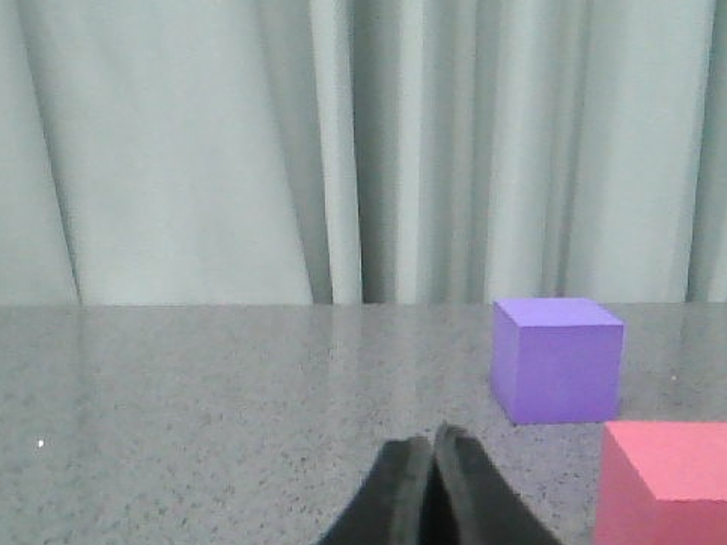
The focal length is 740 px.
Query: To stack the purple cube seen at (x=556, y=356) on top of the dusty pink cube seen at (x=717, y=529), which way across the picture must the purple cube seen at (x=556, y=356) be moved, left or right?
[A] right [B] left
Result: [A]
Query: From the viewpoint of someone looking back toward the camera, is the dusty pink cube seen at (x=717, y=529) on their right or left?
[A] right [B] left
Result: [B]
